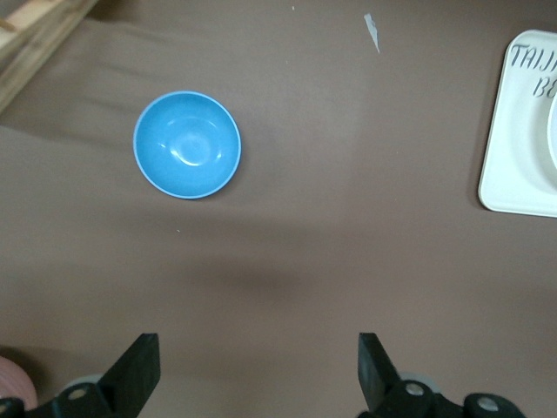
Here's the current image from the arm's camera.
lateral gap to the blue bowl at [186, 135] ... Left by 119 millimetres.
gripper-frame up/down to the blue bowl at [186, 135] ... Up by 141 millimetres.
